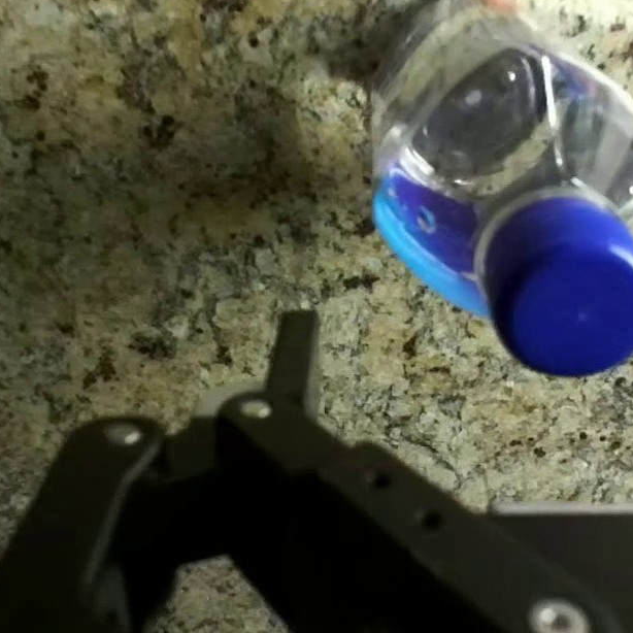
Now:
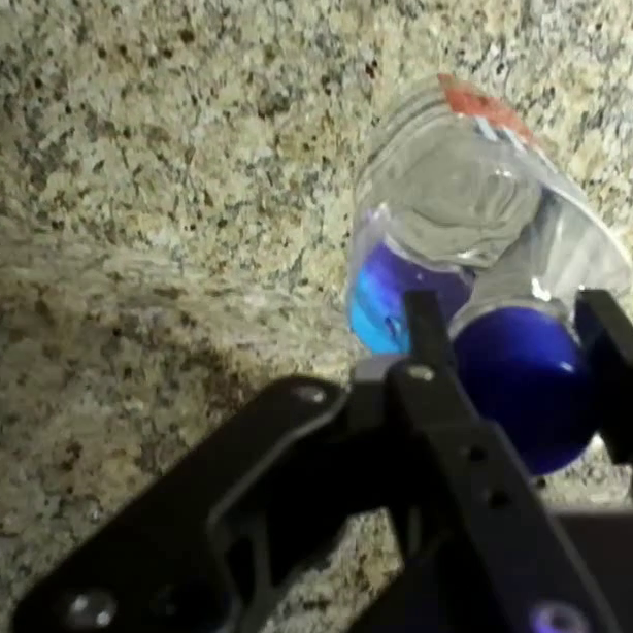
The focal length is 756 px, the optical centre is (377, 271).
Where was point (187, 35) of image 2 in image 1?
out of view
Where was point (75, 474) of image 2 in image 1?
[44, 117]
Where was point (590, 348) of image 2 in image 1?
on the gripper
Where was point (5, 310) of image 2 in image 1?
out of view
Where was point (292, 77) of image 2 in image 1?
out of view
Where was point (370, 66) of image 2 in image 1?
out of view
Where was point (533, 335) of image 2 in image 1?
moved
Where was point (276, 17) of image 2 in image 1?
out of view
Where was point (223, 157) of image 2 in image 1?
out of view
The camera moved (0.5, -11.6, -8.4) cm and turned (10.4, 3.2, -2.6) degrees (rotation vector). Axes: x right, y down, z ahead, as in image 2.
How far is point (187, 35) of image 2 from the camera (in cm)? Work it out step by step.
In image 1: out of view, so can't triangulate
Depth by eye ≈ 43.4 cm
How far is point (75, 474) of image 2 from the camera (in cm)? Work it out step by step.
In image 1: (44, 117)
Lens distortion: small
With the camera's turn undone = (44, 117) rotated by (-10.4, -3.2, 2.6) degrees = (5, 238)
Disparity in y = 238 − 474 = -236 px
Pixels from centre = 238 − 271 = -33 px
Depth = (focal length × move down − pixels from centre × move ahead) / disparity = (756 × (-11.6) − (-33) × (-8.4)) / (-236) = (-8769.6 − 277.2) / (-236) = -9046.8 / (-236) = 38.3 cm
